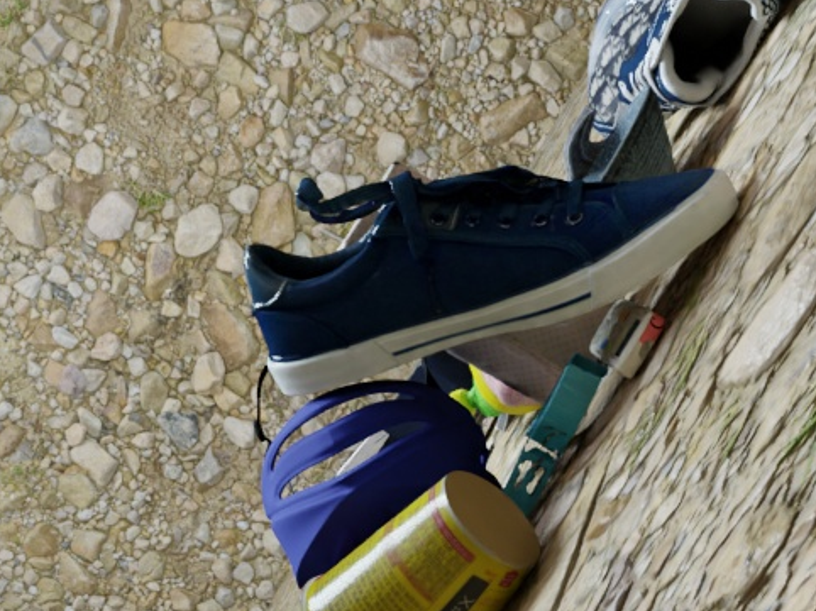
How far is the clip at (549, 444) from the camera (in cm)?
89.9
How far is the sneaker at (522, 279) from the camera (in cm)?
88.3
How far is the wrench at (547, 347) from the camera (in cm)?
117.9
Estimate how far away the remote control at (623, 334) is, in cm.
90.3
